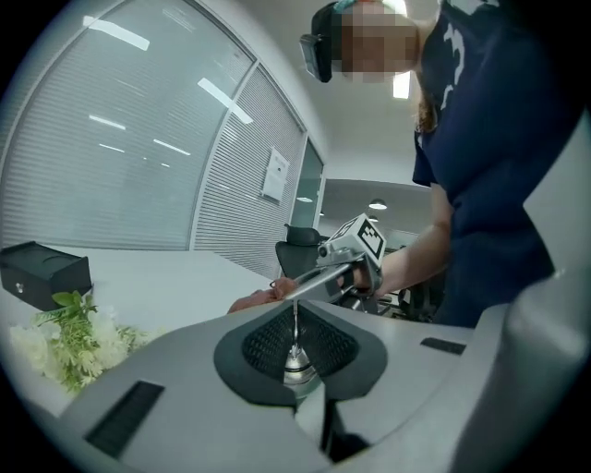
1. what is distance between the spot at pixel (x=315, y=333) and the spot at pixel (x=195, y=168)
[feet]
3.1 ft
2. The spot at pixel (x=315, y=333) is it farther from camera than the spot at pixel (x=316, y=125)? (Y/N)
N
3. How far does the spot at pixel (x=239, y=179) lie from the point of view of this shot? [feet]
3.2 ft
4. From the camera's point of view, is the spot at pixel (x=385, y=148) more than 17 ft away? (Y/N)
N
5. Which is the more faraway one, the spot at pixel (x=351, y=204) or the spot at pixel (x=317, y=115)?
the spot at pixel (x=351, y=204)
6. Checking: how far is the spot at pixel (x=195, y=168) from my camera right now? [feet]
2.2 ft
